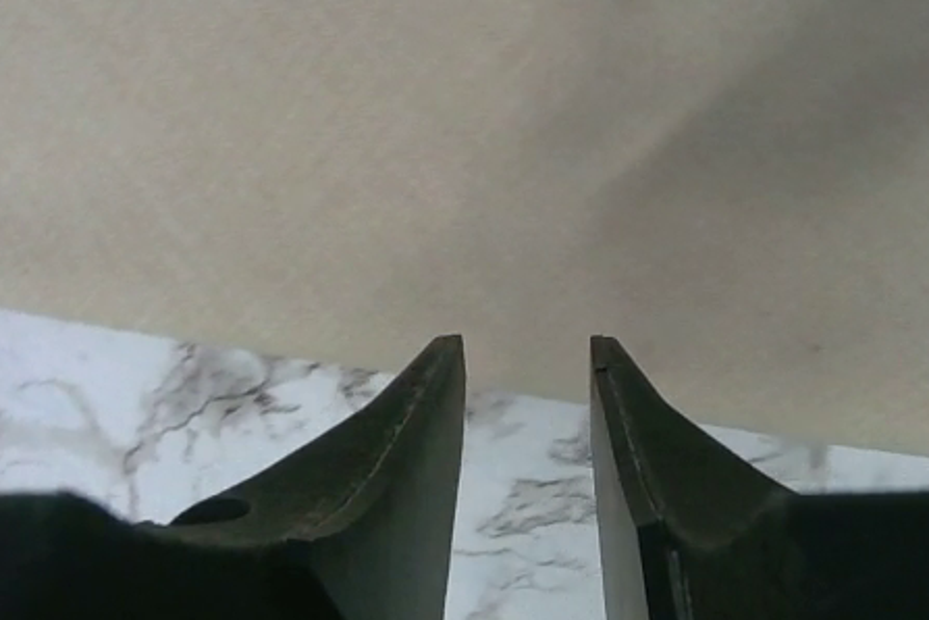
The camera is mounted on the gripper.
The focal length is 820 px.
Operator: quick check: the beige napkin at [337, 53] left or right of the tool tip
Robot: To bring the tool in line with the beige napkin, nudge it left.
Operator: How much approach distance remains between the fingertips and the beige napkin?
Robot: In the pointing direction, the distance still to close between the jaws and the beige napkin is 7.2 centimeters.
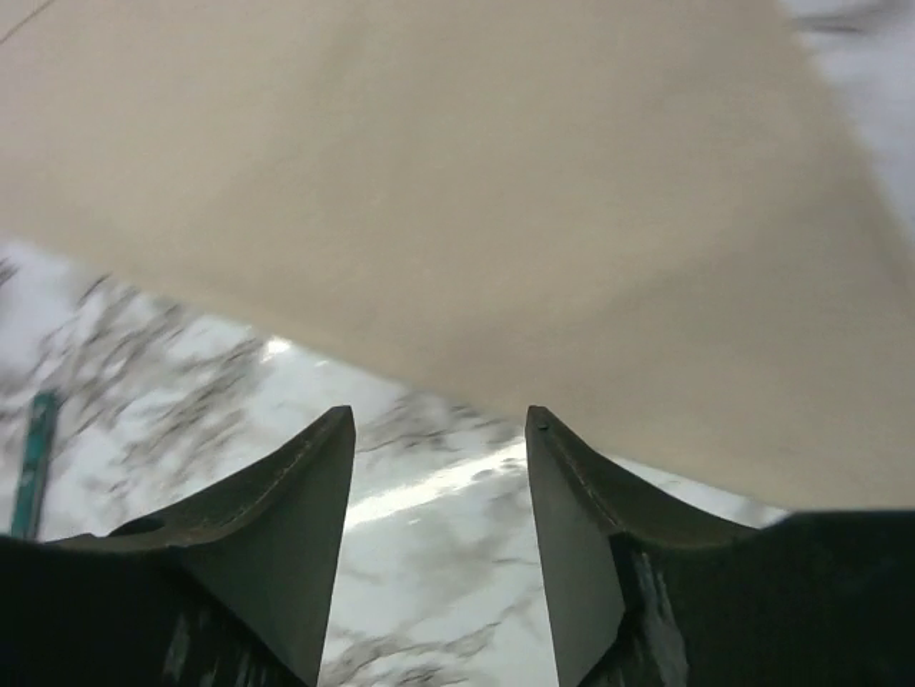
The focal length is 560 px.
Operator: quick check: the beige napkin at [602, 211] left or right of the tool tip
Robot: To bring the tool in line with the beige napkin, nudge it right.
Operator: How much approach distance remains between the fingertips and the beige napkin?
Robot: In the pointing direction, the distance still to close between the jaws and the beige napkin is 12.8 centimeters.
